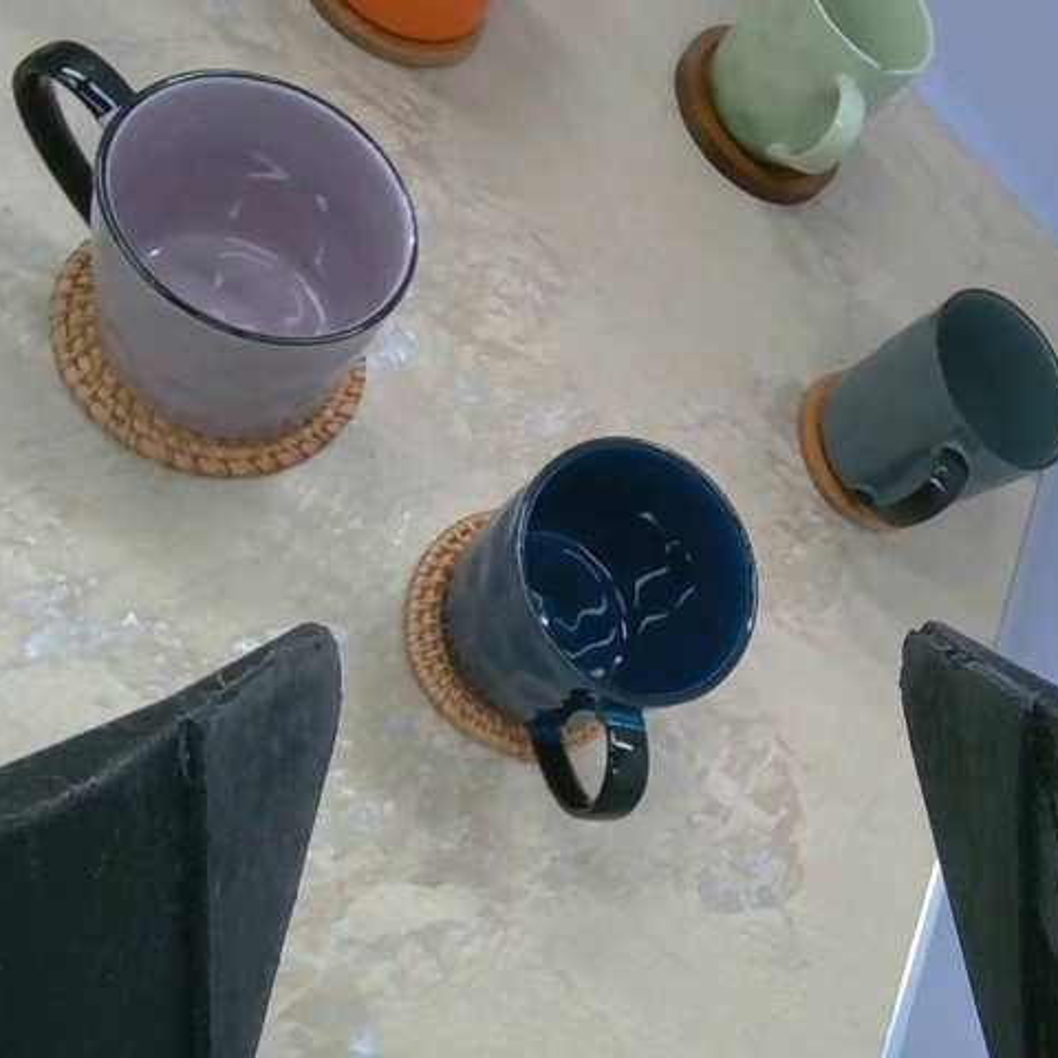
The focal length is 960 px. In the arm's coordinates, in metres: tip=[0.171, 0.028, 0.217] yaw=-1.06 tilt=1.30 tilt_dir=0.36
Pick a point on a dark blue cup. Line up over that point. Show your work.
Dark blue cup: pixel (602, 589)
Spot straight below the gripper: (333, 791)
Error right in the picture ≈ 0.094 m
Error up in the picture ≈ 0.082 m
Picture right, in the arm's axes = (cos(yaw), sin(yaw)) = (cos(-1.06), sin(-1.06)) = (0.489, -0.872)
Picture up, in the arm's axes = (-sin(yaw), cos(yaw)) = (0.872, 0.489)
Move = error right * picture right + error up * picture up = 0.094 * (0.489, -0.872) + 0.082 * (0.872, 0.489) = (0.117, -0.042) m
New position = tip + move = (0.171, 0.028) + (0.117, -0.042) = (0.288, -0.014) m
Length of the move = sqrt(0.117^2 + (-0.042)^2) = 0.124 m
Lined up already (within 0.02 m)? 0.124 >= 0.02, so no
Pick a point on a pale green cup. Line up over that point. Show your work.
Pale green cup: pixel (816, 56)
Spot straight below the gripper: (333, 791)
Error right in the picture ≈ 0.172 m
Error up in the picture ≈ 0.342 m
Picture right, in the arm's axes = (cos(yaw), sin(yaw)) = (cos(-1.06), sin(-1.06)) = (0.489, -0.872)
Picture up, in the arm's axes = (-sin(yaw), cos(yaw)) = (0.872, 0.489)
Move = error right * picture right + error up * picture up = 0.172 * (0.489, -0.872) + 0.342 * (0.872, 0.489) = (0.382, 0.017) m
New position = tip + move = (0.171, 0.028) + (0.382, 0.017) = (0.553, 0.045) m
Length of the move = sqrt(0.382^2 + 0.017^2) = 0.382 m
Lined up already (within 0.02 m)? 0.382 >= 0.02, so no
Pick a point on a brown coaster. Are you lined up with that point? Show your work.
Brown coaster: pixel (219, 457)
Spot straight below the gripper: (333, 791)
Error right in the picture ≈ -0.053 m
Error up in the picture ≈ 0.110 m
Picture right, in the arm's axes = (cos(yaw), sin(yaw)) = (cos(-1.06), sin(-1.06)) = (0.489, -0.872)
Picture up, in the arm's axes = (-sin(yaw), cos(yaw)) = (0.872, 0.489)
Move = error right * picture right + error up * picture up = -0.053 * (0.489, -0.872) + 0.110 * (0.872, 0.489) = (0.070, 0.100) m
New position = tip + move = (0.171, 0.028) + (0.070, 0.100) = (0.241, 0.128) m
Length of the move = sqrt(0.070^2 + 0.100^2) = 0.122 m
Lined up (within 0.02 m)? 0.122 >= 0.02, so no
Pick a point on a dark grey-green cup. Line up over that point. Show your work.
Dark grey-green cup: pixel (946, 413)
Spot straight below the gripper: (333, 791)
Error right in the picture ≈ 0.224 m
Error up in the picture ≈ 0.161 m
Picture right, in the arm's axes = (cos(yaw), sin(yaw)) = (cos(-1.06), sin(-1.06)) = (0.489, -0.872)
Picture up, in the arm's axes = (-sin(yaw), cos(yaw)) = (0.872, 0.489)
Move = error right * picture right + error up * picture up = 0.224 * (0.489, -0.872) + 0.161 * (0.872, 0.489) = (0.250, -0.117) m
New position = tip + move = (0.171, 0.028) + (0.250, -0.117) = (0.421, -0.089) m
Length of the move = sqrt(0.250^2 + (-0.117)^2) = 0.276 m
Lined up already (within 0.02 m)? 0.276 >= 0.02, so no
